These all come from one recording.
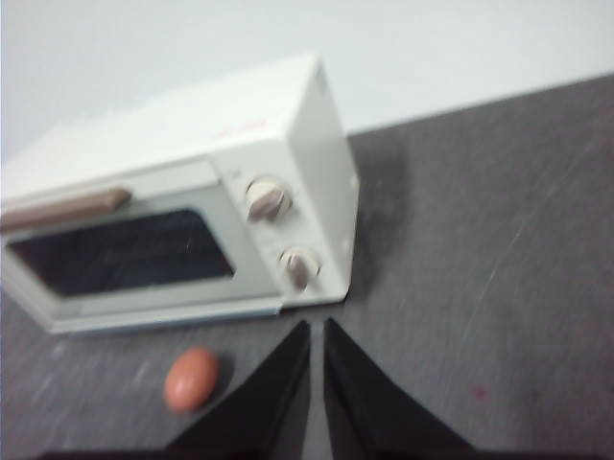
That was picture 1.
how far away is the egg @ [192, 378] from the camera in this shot About 0.378 meters
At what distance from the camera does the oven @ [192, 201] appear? About 0.359 meters
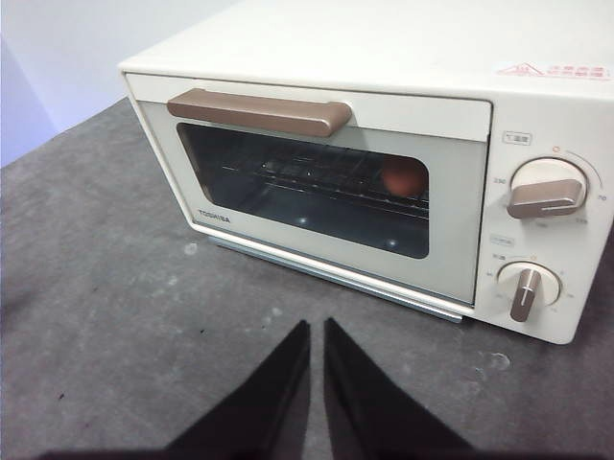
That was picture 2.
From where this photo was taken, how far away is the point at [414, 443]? About 0.066 meters
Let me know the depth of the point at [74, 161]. About 0.686 meters
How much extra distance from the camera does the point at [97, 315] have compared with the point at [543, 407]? About 0.128 meters
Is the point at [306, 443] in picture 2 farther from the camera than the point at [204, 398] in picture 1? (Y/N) N
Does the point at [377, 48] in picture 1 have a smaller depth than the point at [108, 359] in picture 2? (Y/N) N
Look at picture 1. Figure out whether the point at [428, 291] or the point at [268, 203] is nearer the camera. The point at [268, 203]
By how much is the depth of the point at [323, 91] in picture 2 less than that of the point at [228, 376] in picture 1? 0.146 meters
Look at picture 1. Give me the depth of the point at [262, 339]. About 0.434 meters
